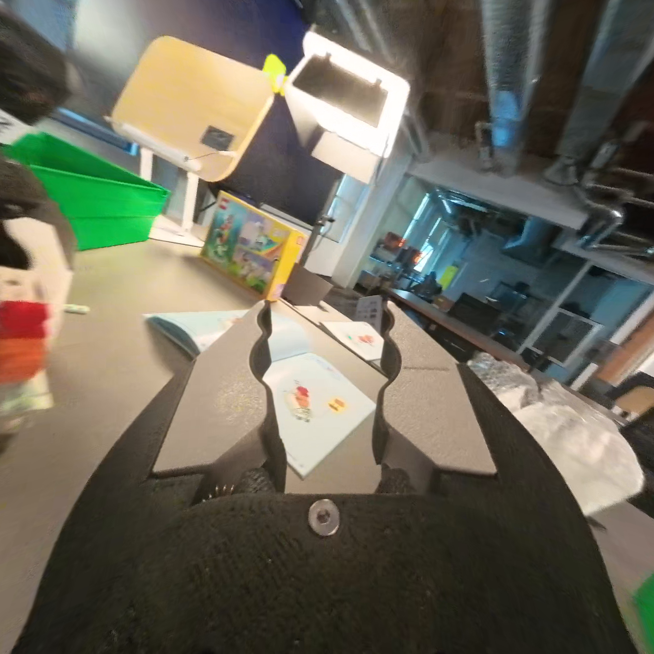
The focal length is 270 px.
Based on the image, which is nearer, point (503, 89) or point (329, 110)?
point (329, 110)

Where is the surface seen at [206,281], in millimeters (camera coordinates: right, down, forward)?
(-209, -79, 477)

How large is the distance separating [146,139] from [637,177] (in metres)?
5.085

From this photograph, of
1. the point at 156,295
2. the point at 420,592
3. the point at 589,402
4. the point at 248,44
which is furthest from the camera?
the point at 589,402

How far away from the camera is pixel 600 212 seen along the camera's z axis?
3.631 metres

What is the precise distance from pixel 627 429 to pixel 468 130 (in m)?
4.490

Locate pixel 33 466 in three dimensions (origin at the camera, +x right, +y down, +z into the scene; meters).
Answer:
(-0.154, 0.073, 0.144)

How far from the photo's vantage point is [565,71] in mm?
2609

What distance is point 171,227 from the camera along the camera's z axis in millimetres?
674

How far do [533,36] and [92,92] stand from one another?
9.445 feet

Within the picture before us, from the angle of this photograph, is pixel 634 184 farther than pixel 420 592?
Yes

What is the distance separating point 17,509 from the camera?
0.127m

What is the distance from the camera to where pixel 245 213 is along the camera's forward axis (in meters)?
0.517

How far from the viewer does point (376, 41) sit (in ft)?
9.036

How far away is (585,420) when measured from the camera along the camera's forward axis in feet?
1.023

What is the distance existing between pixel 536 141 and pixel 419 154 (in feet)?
5.390

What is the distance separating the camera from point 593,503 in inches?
11.44

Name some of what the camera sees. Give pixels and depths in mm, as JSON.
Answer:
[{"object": "plastic bag", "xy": [566, 424], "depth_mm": 309}, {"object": "lego box", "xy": [251, 247], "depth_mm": 517}]
